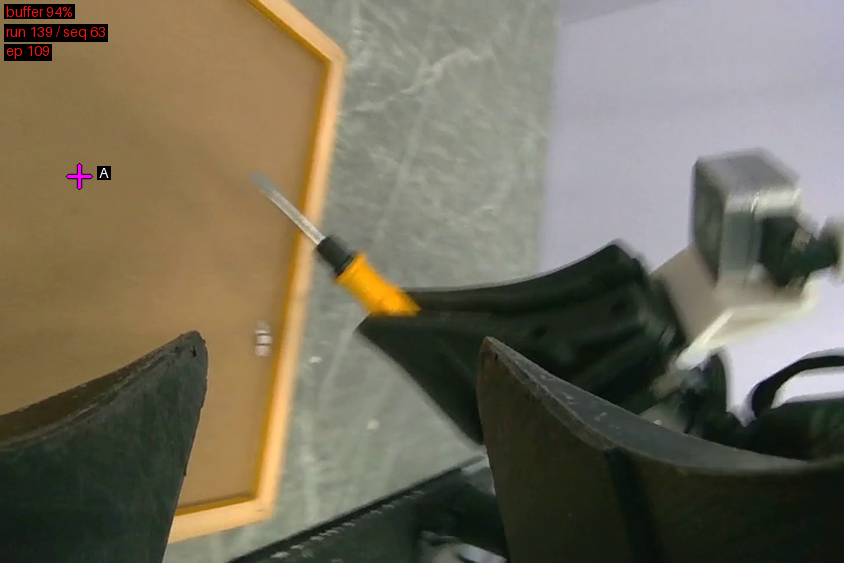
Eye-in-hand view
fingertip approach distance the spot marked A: 10.6 centimetres
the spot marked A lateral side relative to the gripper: left
